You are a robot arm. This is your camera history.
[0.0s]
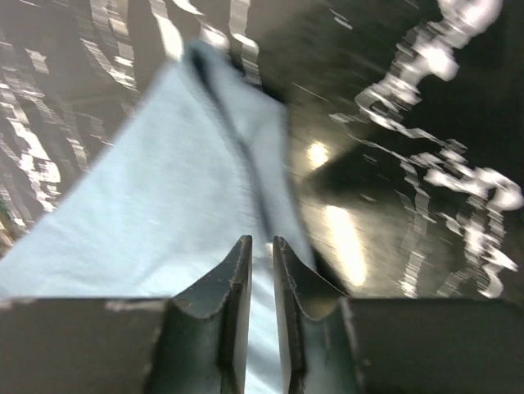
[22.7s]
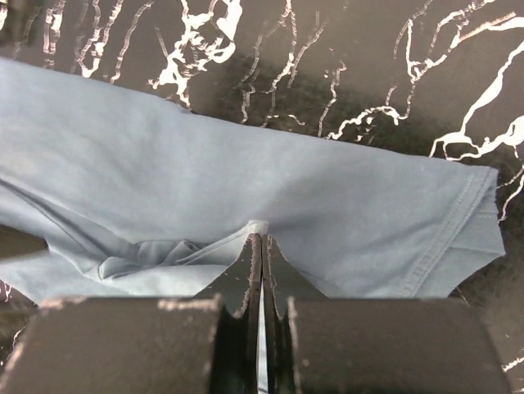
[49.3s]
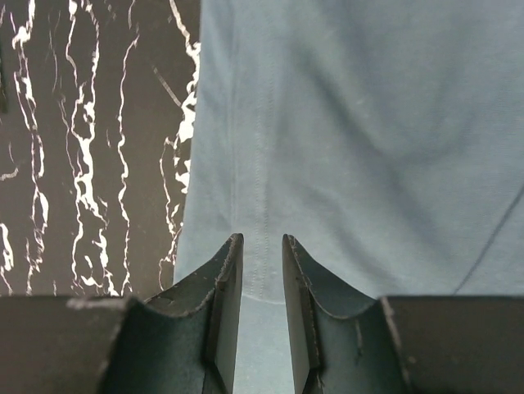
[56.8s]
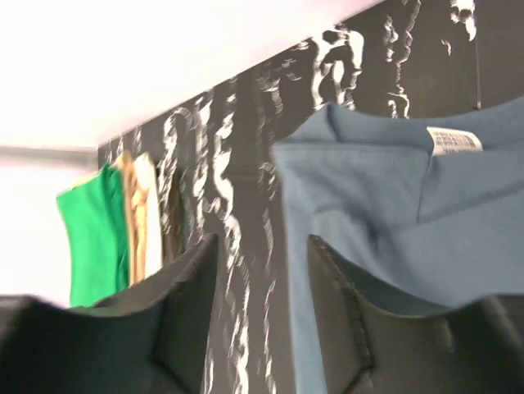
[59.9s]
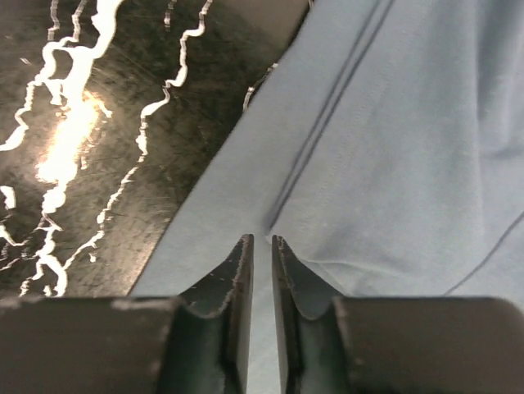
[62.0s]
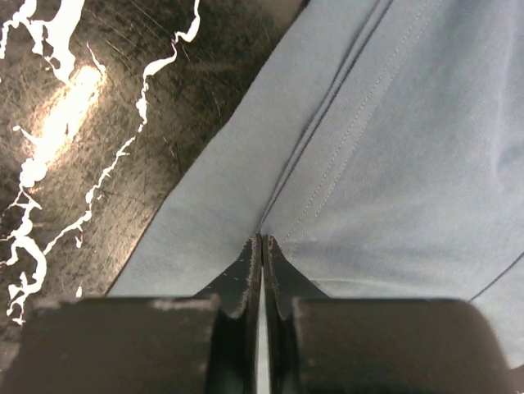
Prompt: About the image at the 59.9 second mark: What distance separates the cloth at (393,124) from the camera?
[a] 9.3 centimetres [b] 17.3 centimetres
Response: [b]

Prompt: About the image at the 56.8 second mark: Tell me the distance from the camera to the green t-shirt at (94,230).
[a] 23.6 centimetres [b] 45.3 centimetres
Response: [b]

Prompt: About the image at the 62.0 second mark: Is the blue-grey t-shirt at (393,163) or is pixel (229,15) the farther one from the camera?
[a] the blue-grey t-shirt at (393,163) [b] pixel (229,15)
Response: [a]

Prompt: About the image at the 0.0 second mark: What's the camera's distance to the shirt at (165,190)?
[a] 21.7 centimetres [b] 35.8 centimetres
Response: [a]

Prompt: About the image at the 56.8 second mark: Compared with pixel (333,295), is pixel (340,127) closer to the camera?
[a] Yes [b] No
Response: [b]

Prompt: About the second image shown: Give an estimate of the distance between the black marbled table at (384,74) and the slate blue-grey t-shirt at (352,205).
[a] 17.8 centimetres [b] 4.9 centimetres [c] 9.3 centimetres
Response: [c]

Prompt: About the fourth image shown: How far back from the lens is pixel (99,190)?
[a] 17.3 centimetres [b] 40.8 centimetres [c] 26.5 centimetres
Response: [b]

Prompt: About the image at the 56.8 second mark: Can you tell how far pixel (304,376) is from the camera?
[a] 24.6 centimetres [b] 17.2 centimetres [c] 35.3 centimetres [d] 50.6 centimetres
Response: [a]

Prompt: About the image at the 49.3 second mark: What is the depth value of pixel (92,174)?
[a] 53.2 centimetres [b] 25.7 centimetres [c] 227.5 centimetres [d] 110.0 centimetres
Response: [b]

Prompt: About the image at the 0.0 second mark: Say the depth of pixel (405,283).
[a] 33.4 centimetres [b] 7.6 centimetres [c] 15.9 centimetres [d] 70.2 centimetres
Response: [c]

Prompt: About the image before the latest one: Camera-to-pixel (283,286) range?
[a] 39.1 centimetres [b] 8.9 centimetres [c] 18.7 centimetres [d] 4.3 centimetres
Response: [b]

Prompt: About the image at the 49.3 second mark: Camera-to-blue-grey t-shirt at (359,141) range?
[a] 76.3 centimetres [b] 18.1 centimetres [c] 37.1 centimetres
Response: [b]

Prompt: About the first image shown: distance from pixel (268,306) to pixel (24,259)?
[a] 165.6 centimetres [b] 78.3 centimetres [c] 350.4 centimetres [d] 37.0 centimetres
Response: [d]

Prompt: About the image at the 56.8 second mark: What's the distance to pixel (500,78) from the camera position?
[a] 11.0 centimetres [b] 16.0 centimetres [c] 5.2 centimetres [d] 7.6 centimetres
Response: [b]

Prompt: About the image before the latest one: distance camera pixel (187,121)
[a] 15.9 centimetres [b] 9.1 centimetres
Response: [a]

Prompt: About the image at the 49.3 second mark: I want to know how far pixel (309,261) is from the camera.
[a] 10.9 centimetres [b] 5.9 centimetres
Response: [a]

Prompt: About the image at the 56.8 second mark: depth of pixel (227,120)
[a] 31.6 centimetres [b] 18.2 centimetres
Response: [a]

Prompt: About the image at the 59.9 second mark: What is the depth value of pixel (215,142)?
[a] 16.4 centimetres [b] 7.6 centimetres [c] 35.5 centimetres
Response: [a]

